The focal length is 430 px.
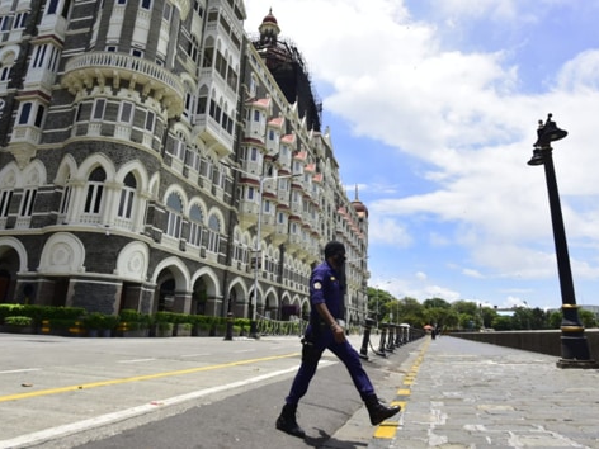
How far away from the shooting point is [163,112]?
2591cm

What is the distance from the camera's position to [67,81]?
82.3ft

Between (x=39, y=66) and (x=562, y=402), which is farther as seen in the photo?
(x=39, y=66)

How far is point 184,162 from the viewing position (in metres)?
28.7

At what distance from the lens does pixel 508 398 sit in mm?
5327

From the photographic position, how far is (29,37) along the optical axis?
28879 mm

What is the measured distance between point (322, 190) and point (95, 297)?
132 ft

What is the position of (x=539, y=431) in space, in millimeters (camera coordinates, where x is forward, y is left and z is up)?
(3542, -1996, -1722)

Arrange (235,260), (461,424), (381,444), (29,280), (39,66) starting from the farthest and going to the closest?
(235,260) → (39,66) → (29,280) → (461,424) → (381,444)

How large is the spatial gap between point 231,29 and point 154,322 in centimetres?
2339

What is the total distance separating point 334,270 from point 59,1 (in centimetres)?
3269

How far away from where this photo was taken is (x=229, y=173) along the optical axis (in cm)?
3474

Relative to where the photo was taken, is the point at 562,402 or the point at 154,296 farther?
the point at 154,296

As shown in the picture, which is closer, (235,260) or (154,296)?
(154,296)

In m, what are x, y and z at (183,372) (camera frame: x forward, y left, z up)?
(7.35, 1.95, -2.48)

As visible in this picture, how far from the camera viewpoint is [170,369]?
7.62 metres

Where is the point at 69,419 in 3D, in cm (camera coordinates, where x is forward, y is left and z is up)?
(360, 188, -159)

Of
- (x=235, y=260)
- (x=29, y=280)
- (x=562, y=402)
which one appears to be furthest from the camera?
(x=235, y=260)

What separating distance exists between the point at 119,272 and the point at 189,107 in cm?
1303

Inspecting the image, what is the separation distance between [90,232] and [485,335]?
28.4m

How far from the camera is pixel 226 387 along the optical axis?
19.1 feet

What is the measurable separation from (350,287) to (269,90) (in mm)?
37559

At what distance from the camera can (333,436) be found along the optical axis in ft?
12.8
